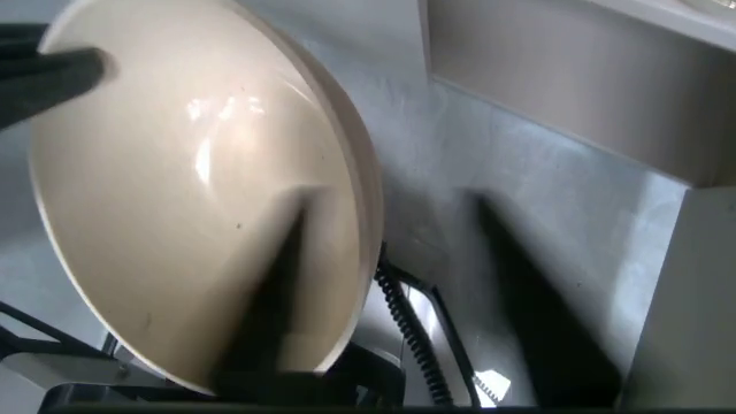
How much further away from here is point (x=453, y=248) than point (x=698, y=93)?
Answer: My estimate is 22.5 centimeters.
How much further away from here is point (x=619, y=96) than point (x=289, y=184)?
Answer: My estimate is 31.1 centimeters.
How much further away from here is point (x=588, y=257) than point (x=373, y=334)?
Answer: My estimate is 15.1 centimeters.
Depth to point (x=291, y=17), please.
Answer: Its depth is about 49.7 centimeters.
